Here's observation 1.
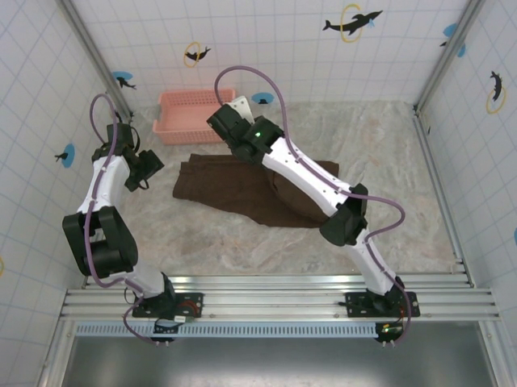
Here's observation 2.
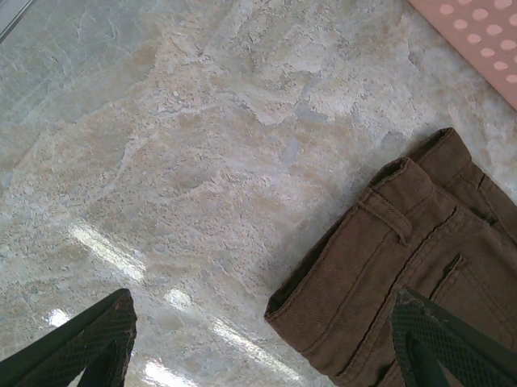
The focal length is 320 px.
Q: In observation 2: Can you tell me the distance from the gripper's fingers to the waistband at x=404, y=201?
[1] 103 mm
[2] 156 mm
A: 2
